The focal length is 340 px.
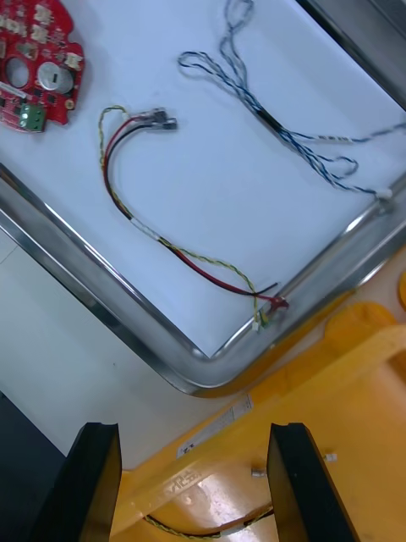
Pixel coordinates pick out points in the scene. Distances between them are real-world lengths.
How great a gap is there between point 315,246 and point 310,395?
100 mm

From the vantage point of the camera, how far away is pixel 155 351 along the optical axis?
0.232 meters

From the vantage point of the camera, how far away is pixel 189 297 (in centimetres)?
25.2

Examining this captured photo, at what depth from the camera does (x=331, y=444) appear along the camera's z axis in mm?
265

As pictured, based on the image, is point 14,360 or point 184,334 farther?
point 14,360

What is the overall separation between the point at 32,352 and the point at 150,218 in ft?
0.511

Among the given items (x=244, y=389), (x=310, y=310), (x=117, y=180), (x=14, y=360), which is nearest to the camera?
(x=310, y=310)

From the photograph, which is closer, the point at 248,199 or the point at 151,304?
the point at 248,199

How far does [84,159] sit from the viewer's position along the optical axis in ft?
0.782

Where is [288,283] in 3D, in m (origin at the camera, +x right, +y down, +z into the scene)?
(0.067, 0.009, 0.241)

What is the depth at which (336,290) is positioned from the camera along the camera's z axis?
0.213 meters

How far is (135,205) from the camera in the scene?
0.791 feet

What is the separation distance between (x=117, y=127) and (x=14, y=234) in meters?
0.102

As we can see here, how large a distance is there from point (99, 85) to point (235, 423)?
240mm

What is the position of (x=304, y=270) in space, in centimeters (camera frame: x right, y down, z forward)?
(7.7, 0.0, 23.8)

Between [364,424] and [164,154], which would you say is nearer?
[164,154]

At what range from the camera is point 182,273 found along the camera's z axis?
24.8cm

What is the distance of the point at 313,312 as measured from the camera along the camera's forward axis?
0.219 m

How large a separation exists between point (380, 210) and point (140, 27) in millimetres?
198

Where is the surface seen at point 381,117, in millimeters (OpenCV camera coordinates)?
(119, -99, 213)

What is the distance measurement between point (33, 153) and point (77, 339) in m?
0.147

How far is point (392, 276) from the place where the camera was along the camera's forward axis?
23.5 cm

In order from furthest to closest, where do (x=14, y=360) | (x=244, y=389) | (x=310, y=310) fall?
1. (x=14, y=360)
2. (x=244, y=389)
3. (x=310, y=310)
